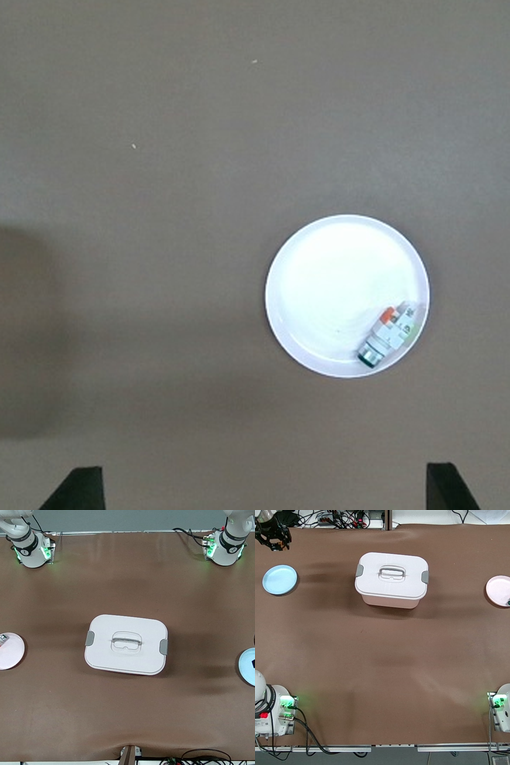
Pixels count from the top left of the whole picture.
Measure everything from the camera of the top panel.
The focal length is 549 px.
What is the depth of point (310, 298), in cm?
63.0
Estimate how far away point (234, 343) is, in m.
0.64
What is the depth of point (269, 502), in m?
0.65
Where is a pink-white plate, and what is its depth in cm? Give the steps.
Location: (334, 290)
Endpoints: (289, 354), (404, 239)
Apparent size = √((404 − 289)² + (354 − 239)²) = 163 px
True size ≈ 18.4 cm
Distance from the camera = focal length × true size / apparent size = 549 × 18.4 / 163 = 62.0 cm
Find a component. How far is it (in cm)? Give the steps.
Location: (389, 334)
Endpoints: (361, 359), (413, 307)
Apparent size = √((413 − 361)² + (359 − 307)²) = 74 px
True size ≈ 8.3 cm
Distance from the camera = focal length × true size / apparent size = 549 × 8.3 / 74 = 61.6 cm
